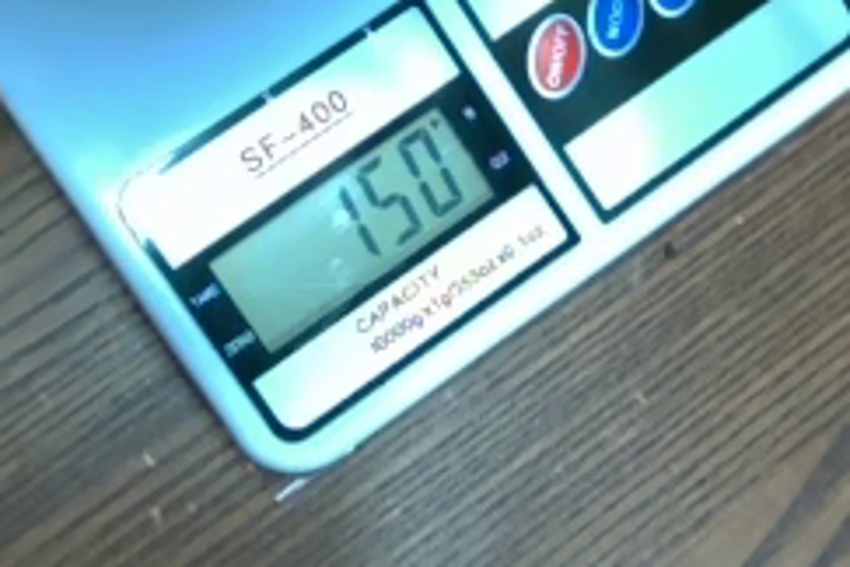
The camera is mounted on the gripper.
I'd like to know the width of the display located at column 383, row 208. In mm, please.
21 mm

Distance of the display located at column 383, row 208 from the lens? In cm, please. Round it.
21 cm

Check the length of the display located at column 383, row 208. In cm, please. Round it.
5 cm

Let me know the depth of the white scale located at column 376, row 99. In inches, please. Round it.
8 in

